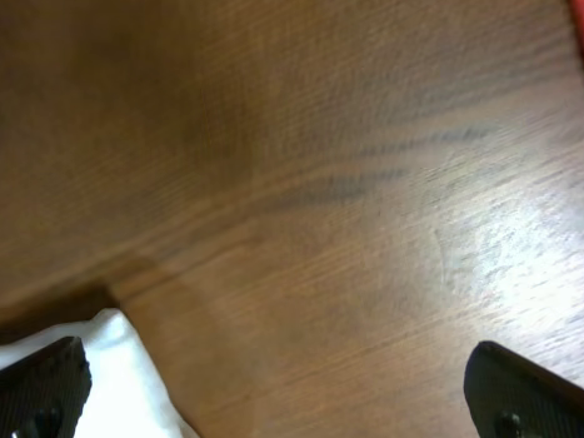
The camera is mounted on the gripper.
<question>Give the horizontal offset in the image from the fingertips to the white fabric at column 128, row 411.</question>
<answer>7.2cm left</answer>
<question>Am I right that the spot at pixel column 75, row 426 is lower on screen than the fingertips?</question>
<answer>yes</answer>
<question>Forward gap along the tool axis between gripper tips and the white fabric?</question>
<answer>6.5cm</answer>
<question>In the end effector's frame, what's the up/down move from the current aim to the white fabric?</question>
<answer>9.8cm down</answer>
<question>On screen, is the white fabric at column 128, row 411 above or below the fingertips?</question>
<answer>below</answer>
